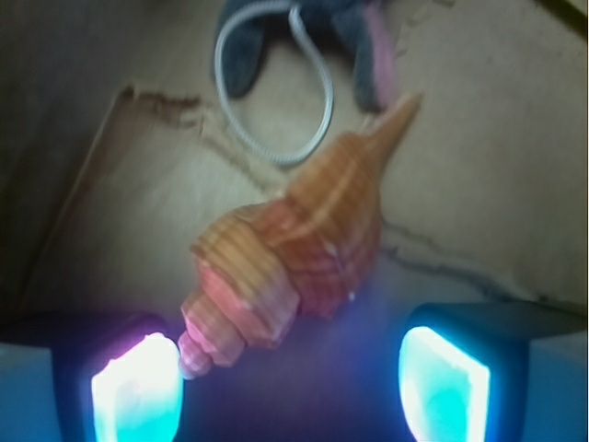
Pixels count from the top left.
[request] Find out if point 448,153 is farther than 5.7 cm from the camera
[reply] Yes.
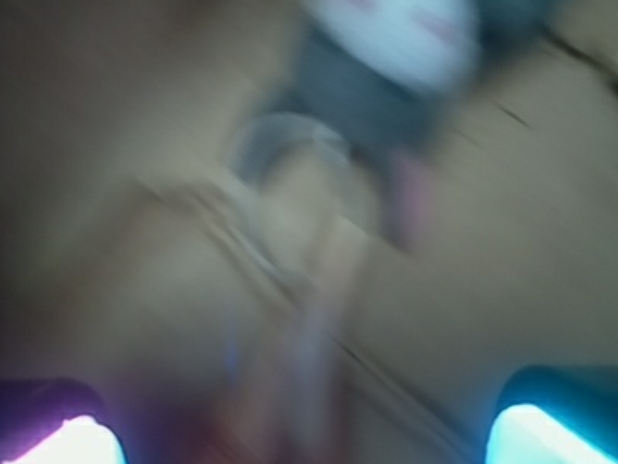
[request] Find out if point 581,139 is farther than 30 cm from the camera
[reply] No.
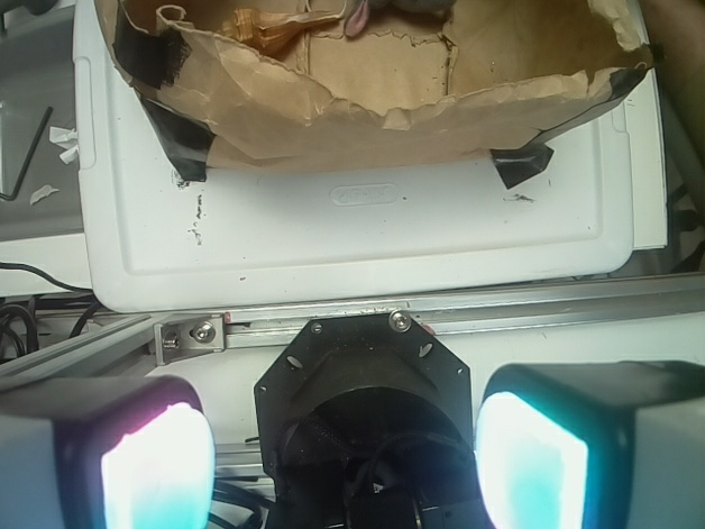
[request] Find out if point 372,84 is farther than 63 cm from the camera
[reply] No.
